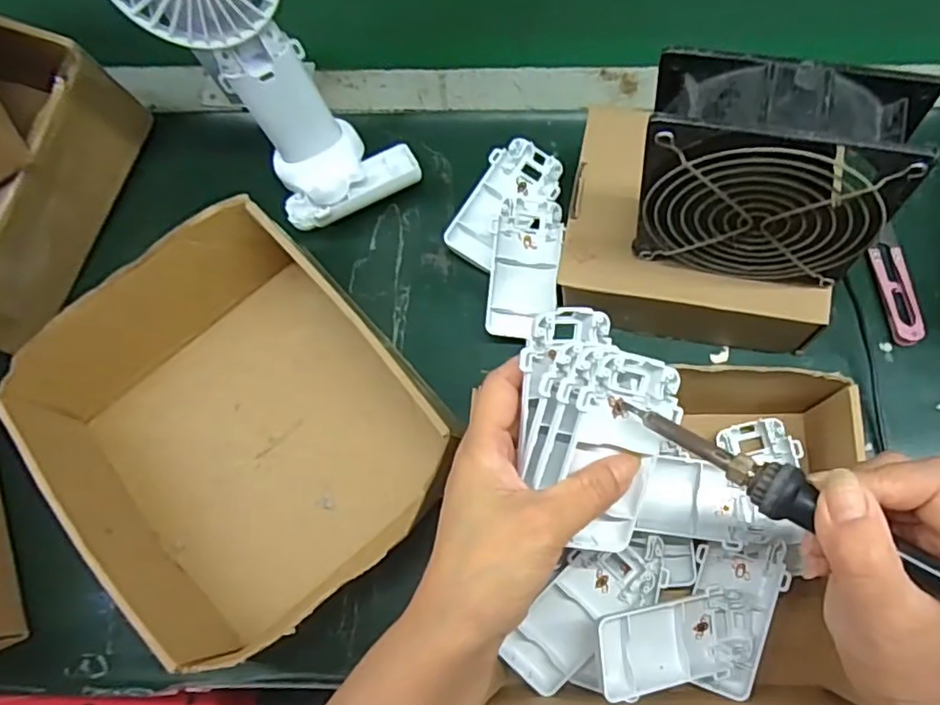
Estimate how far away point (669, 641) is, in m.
0.328
